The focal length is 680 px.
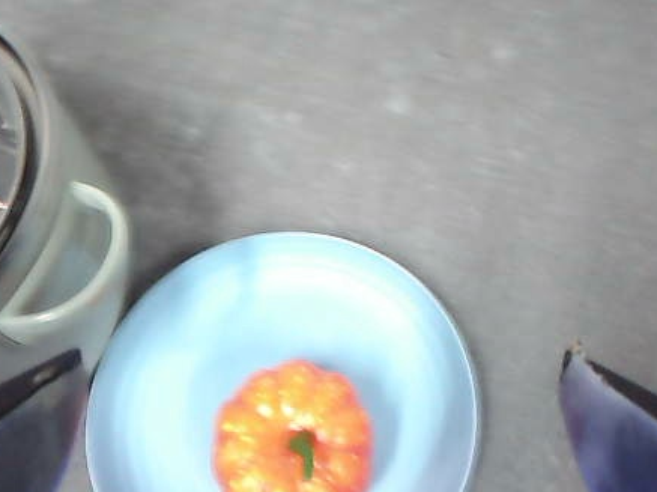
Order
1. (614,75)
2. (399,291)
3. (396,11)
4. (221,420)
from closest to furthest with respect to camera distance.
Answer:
(221,420) < (399,291) < (614,75) < (396,11)

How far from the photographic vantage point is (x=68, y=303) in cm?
27.4

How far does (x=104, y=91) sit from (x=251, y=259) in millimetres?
189

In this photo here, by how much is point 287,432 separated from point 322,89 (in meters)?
0.261

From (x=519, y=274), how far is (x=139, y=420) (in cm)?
23.4

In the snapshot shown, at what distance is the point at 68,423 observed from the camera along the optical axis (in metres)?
0.118

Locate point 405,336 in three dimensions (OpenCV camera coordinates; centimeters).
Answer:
(4.4, 5.1, 38.5)

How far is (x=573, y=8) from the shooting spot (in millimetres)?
508

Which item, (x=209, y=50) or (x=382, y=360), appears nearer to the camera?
(x=382, y=360)

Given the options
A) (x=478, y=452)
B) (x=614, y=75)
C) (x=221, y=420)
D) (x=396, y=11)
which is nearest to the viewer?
(x=221, y=420)

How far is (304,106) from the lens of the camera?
0.476 meters

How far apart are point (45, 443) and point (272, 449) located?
20.9 centimetres

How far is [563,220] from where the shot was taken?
423mm

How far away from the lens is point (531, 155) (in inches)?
17.61

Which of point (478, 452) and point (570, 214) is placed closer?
point (478, 452)

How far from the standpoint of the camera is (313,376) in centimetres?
32.6

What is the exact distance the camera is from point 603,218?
16.63 inches

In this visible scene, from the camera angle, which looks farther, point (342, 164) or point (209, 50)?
point (209, 50)

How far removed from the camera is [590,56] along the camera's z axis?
485 millimetres

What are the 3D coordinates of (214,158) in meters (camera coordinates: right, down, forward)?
(-0.077, -0.059, 0.457)

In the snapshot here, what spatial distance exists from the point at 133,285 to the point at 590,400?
33.9cm

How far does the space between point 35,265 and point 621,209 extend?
1.107ft

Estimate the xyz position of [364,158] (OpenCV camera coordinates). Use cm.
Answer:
(2.4, -5.9, 45.2)
